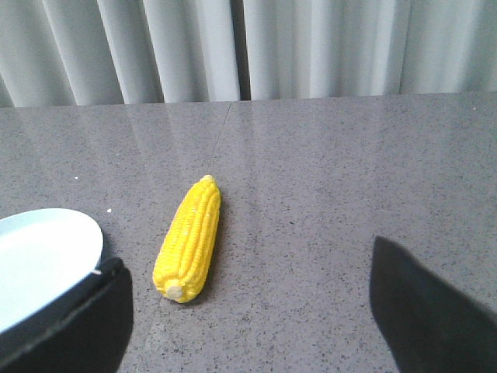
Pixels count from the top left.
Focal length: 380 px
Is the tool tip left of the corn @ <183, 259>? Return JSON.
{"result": false}
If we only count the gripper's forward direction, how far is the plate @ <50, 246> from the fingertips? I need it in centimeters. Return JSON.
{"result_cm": 28.2}
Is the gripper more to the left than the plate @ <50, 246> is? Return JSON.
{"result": false}
